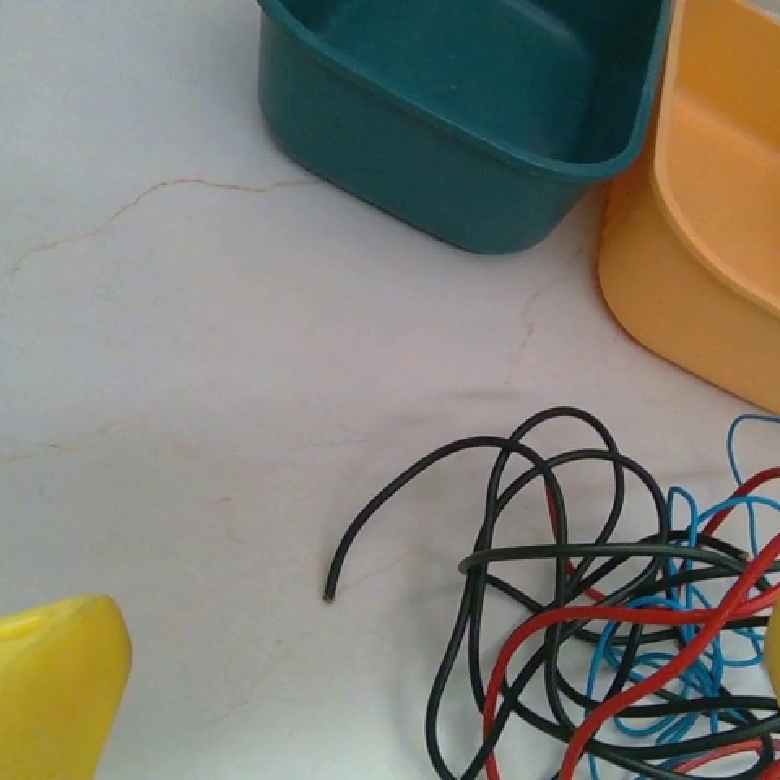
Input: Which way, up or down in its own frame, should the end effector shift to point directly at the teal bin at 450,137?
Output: In the gripper's own frame, pointing straight at the teal bin at 450,137 requires the gripper to move up.
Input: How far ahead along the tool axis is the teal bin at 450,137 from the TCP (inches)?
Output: Roughly 6.7 in ahead of the tips.
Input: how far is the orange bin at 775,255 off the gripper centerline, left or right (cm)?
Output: Roughly 19.2 cm right for the orange bin at 775,255.
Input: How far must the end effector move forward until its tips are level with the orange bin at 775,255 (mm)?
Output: Looks like 294 mm.
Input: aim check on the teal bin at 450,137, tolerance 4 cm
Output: no
